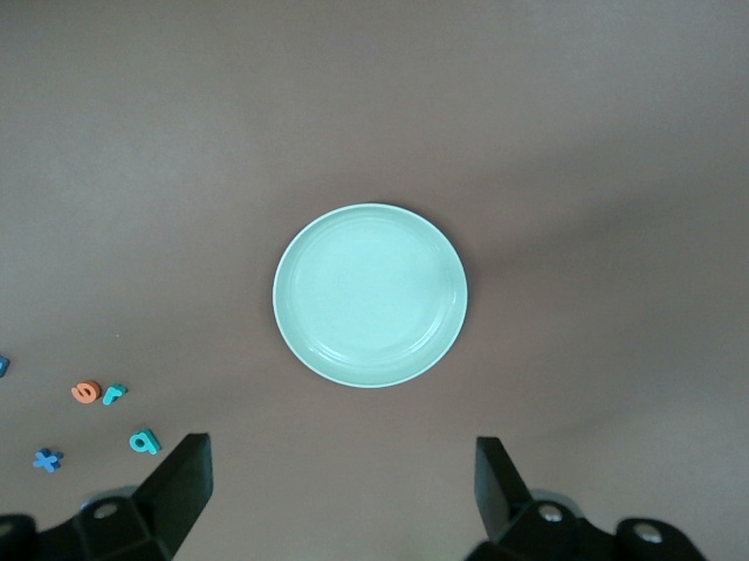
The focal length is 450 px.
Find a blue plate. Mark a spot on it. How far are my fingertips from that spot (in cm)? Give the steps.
Where the fingertips would meet: at (347, 446), depth ~ 16.4 cm
Blue plate: at (370, 289), depth ~ 48.1 cm
Forward = object depth - fingertip depth = 48.1 - 16.4 = 31.7 cm
Right of the fingertips ~ 0.3 cm
Down from the fingertips ~ -5.2 cm
Distance = sqrt(forward**2 + right**2 + down**2) = sqrt(31.7**2 + 0.3**2 + (-5.2)**2) = 32.1 cm
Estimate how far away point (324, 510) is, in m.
0.57
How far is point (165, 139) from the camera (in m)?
0.44
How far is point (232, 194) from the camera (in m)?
0.45
